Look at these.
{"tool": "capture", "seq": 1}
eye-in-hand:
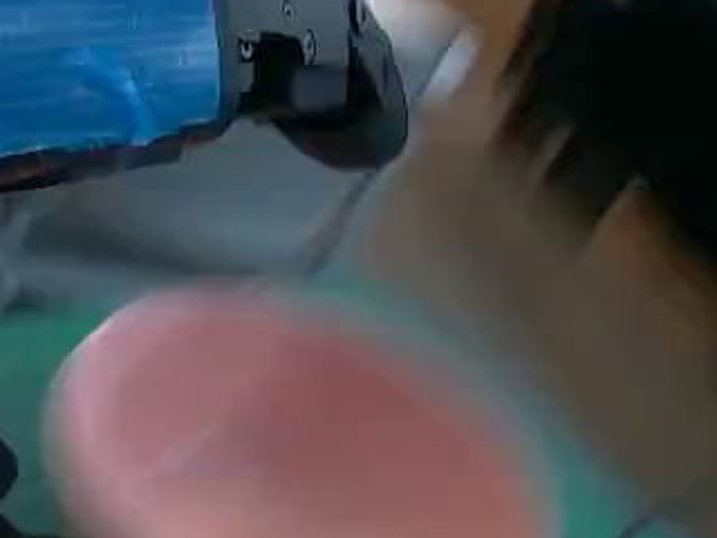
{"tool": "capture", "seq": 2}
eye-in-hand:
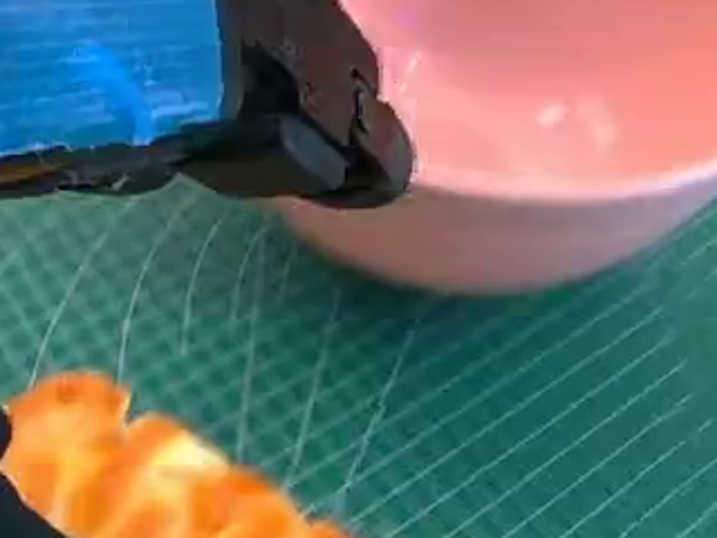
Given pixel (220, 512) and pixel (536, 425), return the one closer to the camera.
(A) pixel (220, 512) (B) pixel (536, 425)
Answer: (A) pixel (220, 512)
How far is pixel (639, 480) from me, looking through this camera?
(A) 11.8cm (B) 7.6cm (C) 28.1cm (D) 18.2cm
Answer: (C) 28.1cm
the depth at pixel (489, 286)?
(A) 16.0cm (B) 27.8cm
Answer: (B) 27.8cm
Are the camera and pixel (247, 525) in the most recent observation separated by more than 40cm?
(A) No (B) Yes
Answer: (A) No
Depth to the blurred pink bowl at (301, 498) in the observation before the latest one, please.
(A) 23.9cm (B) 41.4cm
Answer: (B) 41.4cm
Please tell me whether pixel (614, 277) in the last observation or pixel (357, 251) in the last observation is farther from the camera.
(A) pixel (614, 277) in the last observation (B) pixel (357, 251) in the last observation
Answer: (A) pixel (614, 277) in the last observation
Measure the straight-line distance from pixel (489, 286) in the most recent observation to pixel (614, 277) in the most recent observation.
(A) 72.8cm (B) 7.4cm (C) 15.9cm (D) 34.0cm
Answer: (B) 7.4cm
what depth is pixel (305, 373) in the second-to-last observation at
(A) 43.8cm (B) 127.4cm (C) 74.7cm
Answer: (A) 43.8cm
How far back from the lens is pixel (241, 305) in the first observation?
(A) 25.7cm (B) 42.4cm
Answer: (B) 42.4cm
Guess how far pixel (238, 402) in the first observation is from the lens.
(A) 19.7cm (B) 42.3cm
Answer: (B) 42.3cm
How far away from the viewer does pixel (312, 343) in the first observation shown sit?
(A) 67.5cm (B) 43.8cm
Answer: (B) 43.8cm
